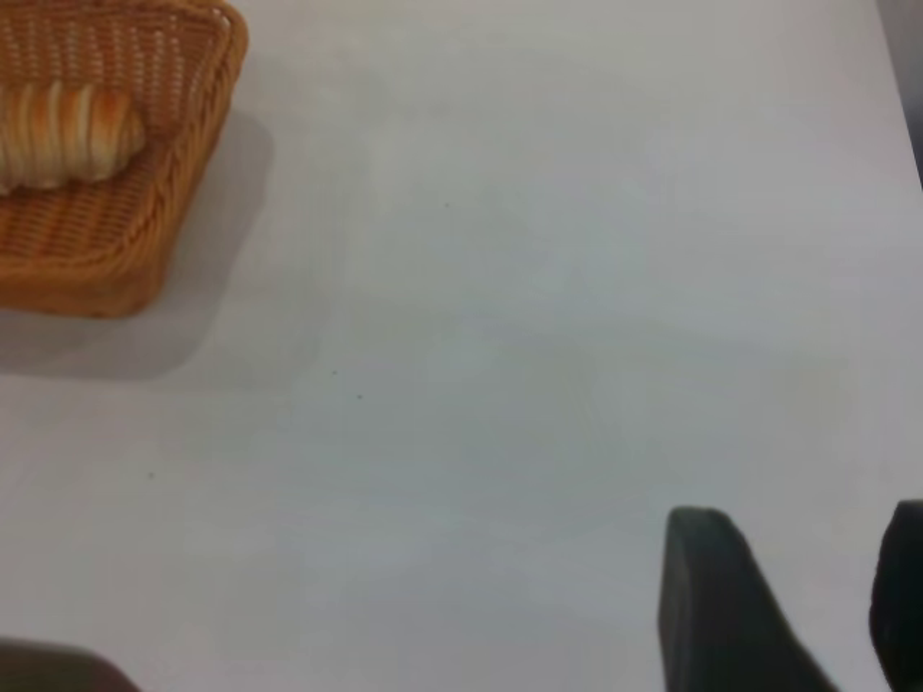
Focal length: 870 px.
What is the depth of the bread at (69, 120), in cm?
47.7
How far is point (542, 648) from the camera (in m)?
0.409
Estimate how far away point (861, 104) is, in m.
0.614
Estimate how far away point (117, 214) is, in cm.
51.3
